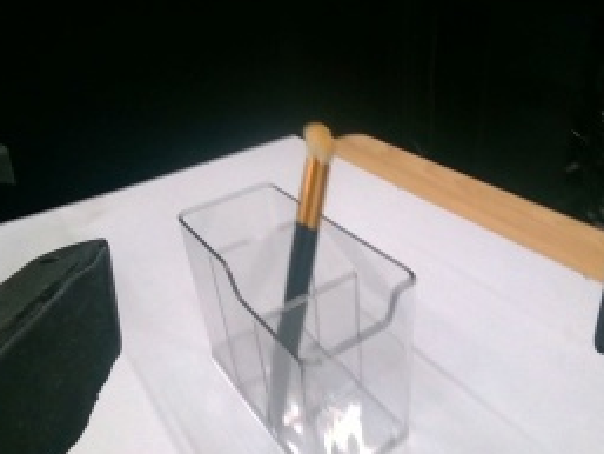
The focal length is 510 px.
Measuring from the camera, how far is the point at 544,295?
35.5cm

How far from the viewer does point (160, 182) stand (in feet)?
1.885

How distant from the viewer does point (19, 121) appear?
0.958m

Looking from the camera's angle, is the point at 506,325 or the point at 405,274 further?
the point at 506,325

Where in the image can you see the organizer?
(309, 339)

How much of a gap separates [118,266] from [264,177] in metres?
0.195

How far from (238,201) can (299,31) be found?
102.6 centimetres

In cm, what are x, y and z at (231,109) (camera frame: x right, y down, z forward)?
(-16.3, -27.3, 118.9)

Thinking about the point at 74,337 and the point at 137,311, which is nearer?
the point at 74,337

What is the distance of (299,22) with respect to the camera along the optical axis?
1.214 meters

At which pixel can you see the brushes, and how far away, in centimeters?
(306, 234), 27.4 centimeters

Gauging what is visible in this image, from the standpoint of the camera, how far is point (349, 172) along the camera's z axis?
1.844 feet

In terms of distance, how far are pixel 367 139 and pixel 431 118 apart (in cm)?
89.6

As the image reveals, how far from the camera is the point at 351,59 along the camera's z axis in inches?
52.61

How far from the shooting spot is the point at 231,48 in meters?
1.141

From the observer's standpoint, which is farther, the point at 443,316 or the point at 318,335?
the point at 443,316

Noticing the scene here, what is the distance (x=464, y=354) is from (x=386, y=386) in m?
0.100

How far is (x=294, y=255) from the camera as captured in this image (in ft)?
0.903

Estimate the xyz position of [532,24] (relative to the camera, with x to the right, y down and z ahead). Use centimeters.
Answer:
(63.7, -55.9, 138.9)
